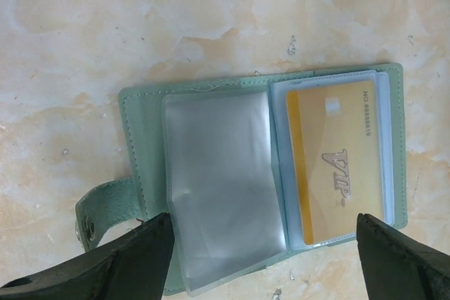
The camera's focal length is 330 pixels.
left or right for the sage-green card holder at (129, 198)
Left, no doubt.
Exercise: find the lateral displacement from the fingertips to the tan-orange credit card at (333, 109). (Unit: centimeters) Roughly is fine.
Maybe 4 cm right.
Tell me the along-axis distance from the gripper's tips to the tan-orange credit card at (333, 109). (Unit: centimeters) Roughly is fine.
Around 6 cm forward.
